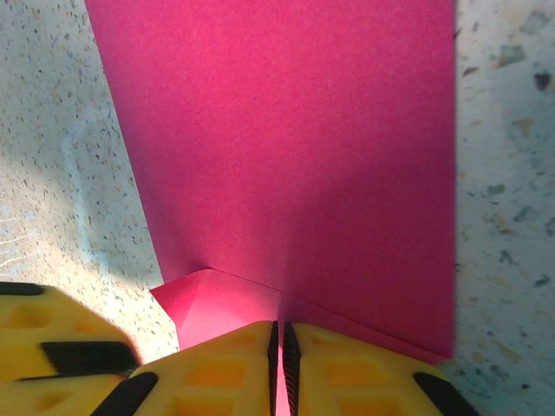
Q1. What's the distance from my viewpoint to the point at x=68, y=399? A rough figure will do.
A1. It's roughly 7 centimeters from the lens.

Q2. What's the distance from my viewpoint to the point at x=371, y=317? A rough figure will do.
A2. It's roughly 8 centimeters from the lens.

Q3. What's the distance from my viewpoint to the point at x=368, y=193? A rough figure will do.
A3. It's roughly 7 centimeters from the lens.

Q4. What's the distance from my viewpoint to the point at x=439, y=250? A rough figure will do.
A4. It's roughly 6 centimeters from the lens.

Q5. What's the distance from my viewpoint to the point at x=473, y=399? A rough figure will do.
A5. It's roughly 7 centimeters from the lens.

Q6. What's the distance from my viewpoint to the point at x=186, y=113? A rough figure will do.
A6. It's roughly 9 centimeters from the lens.

